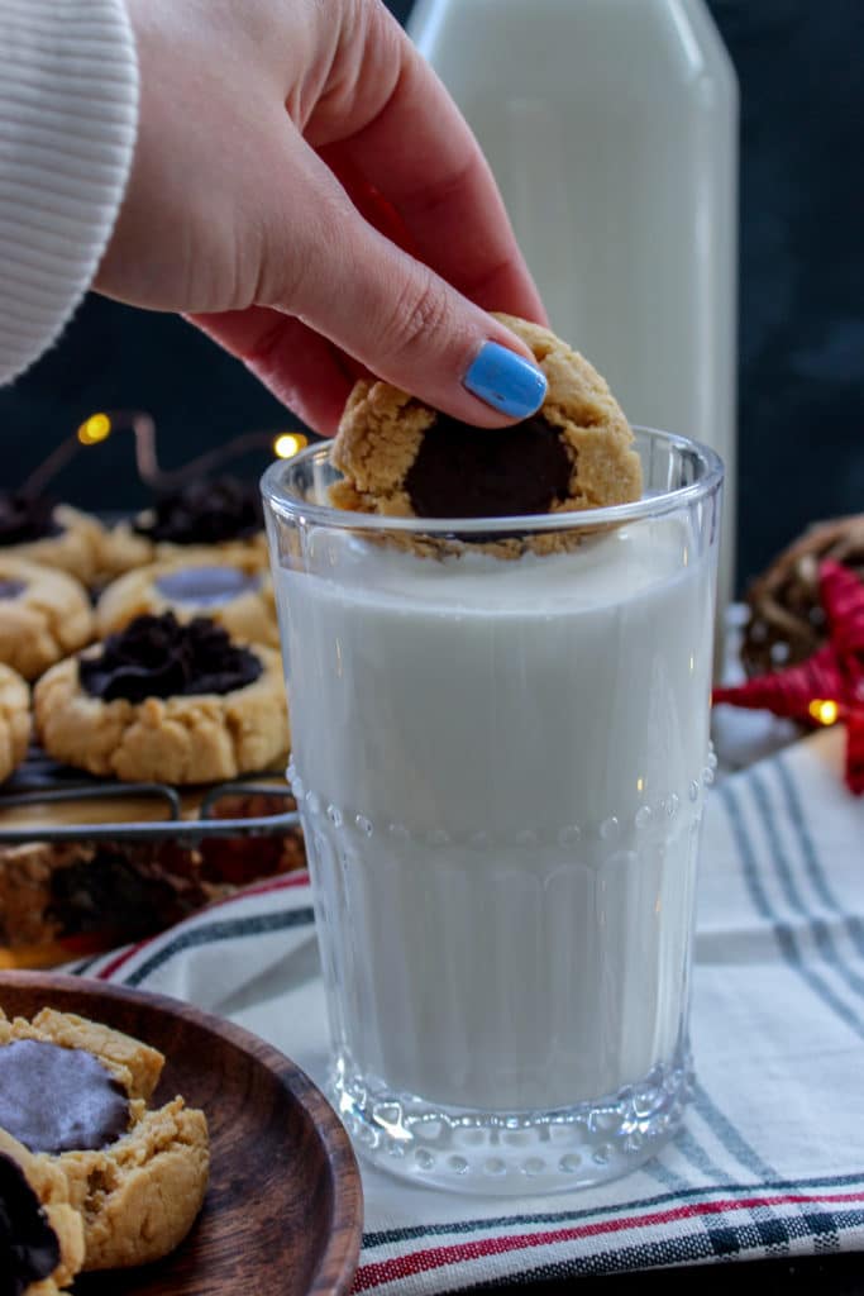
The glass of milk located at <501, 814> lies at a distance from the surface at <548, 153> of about 22.9 cm.
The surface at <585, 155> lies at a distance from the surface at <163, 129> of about 23.5 cm.
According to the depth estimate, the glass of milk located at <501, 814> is 40.1 cm from the camera.
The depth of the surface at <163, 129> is 35.6 cm.
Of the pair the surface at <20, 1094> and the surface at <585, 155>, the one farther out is the surface at <585, 155>.
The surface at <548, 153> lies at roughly 57.2 cm from the camera.
